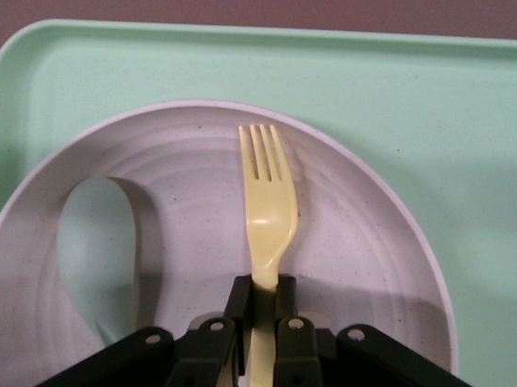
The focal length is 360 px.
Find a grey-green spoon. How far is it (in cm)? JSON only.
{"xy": [96, 248], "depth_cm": 14.8}
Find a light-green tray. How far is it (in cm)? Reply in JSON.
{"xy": [473, 108], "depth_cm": 15.5}
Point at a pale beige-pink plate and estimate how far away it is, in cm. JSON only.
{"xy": [361, 220], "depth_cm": 15.2}
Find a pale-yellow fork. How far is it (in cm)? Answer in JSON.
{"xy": [265, 196], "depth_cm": 14.7}
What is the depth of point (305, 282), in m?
0.158
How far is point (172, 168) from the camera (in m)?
0.160
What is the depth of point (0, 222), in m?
0.143
